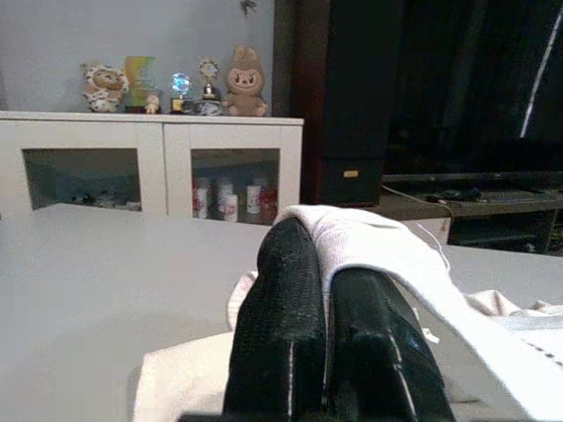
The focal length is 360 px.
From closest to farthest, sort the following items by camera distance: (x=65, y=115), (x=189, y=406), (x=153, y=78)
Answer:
(x=189, y=406), (x=65, y=115), (x=153, y=78)

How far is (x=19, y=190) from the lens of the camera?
2.663ft

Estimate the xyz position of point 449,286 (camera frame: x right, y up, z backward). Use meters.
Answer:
(0.037, -0.016, -0.080)

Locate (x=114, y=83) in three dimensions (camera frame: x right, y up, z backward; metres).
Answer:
(-0.503, 0.386, -1.045)

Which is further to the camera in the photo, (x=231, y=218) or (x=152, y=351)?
(x=231, y=218)

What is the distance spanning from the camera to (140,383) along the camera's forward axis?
0.24 meters

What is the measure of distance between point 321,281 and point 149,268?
16.14 inches

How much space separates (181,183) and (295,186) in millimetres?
305

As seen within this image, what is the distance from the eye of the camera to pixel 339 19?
0.94 metres

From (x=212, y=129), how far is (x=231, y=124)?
51 mm

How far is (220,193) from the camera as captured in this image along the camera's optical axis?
1023 millimetres

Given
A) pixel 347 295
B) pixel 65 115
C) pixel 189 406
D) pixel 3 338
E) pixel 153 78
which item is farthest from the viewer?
pixel 153 78

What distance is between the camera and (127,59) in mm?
1040

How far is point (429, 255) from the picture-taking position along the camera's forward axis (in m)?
0.09

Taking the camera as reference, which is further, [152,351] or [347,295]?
[152,351]

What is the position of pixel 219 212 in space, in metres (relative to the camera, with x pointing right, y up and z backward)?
(-0.188, 0.004, -1.022)

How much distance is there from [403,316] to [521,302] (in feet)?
1.39

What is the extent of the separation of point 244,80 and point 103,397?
3.424 ft

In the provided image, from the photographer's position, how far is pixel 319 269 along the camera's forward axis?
0.240ft

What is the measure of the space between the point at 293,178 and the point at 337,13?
0.45 m

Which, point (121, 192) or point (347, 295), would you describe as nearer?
point (347, 295)

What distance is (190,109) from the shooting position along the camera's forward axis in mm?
917

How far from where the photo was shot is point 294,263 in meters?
0.07
